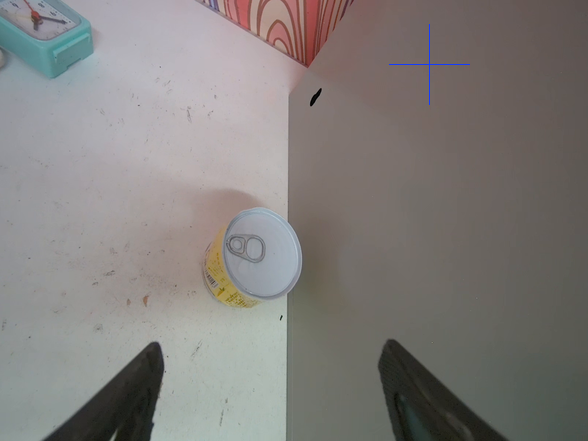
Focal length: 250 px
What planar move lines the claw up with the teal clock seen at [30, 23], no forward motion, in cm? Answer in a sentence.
Centering the claw on the teal clock seen at [30, 23] means moving it 20.9 cm to the left and 13.3 cm up.
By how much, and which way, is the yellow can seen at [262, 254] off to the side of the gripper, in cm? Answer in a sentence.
The left/right displacement of the yellow can seen at [262, 254] relative to the tool tip is 0.5 cm to the left.
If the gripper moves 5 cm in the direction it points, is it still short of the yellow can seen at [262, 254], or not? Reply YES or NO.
YES
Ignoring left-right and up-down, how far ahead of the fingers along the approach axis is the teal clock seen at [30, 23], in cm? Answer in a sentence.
Moving straight along its axis, the tool tip reaches the level of the teal clock seen at [30, 23] after 20.6 cm.
